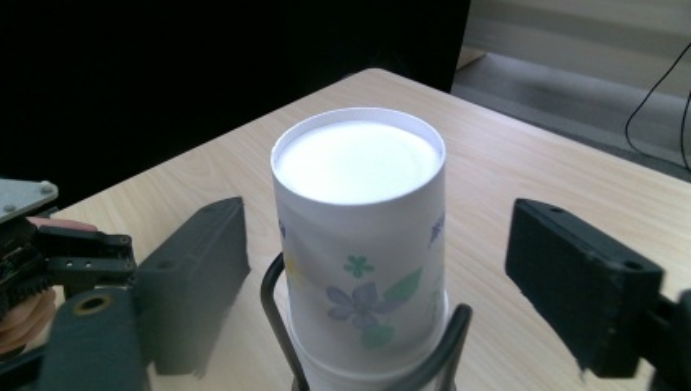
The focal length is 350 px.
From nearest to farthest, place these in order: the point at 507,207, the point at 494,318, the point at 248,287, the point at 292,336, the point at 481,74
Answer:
the point at 292,336 < the point at 494,318 < the point at 248,287 < the point at 507,207 < the point at 481,74

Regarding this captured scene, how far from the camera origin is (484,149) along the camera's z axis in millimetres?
425

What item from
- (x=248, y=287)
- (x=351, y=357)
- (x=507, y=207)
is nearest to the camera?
(x=351, y=357)

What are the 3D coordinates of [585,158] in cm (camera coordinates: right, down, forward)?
(27.3, -4.2, 39.6)

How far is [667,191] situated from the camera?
34.6 cm

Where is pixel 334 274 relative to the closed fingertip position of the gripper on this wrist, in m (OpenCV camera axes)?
(-0.012, 0.018, 0.004)

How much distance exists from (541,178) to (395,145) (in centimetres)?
31.5

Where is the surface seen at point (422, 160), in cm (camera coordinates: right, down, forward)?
(2.7, -1.2, 11.9)

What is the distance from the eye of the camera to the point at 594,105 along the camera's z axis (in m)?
1.592

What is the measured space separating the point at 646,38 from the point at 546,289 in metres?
1.658

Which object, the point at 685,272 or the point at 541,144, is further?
the point at 541,144

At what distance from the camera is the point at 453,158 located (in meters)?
0.416

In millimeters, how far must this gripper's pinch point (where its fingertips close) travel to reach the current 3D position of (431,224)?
20

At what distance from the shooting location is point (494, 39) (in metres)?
1.673

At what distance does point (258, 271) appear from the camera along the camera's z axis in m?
0.321

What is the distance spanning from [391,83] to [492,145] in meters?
0.220

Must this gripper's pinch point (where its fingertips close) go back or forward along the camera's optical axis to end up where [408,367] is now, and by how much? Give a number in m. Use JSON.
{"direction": "forward", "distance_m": 0.031}

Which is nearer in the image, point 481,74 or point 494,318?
point 494,318

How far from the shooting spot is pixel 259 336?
27.5 cm

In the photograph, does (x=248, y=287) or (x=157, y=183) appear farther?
(x=157, y=183)

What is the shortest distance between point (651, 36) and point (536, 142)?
50.04 inches

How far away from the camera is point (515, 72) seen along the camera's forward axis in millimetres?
1928

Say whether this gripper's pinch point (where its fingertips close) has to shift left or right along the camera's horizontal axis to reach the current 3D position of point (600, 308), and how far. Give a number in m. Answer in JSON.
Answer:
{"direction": "right", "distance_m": 0.040}

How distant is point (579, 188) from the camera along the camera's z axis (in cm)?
36.0

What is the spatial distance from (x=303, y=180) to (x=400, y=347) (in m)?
0.075

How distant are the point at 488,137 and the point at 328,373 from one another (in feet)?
1.247

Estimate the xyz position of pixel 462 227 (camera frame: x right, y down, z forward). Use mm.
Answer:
(113, 29, 337)
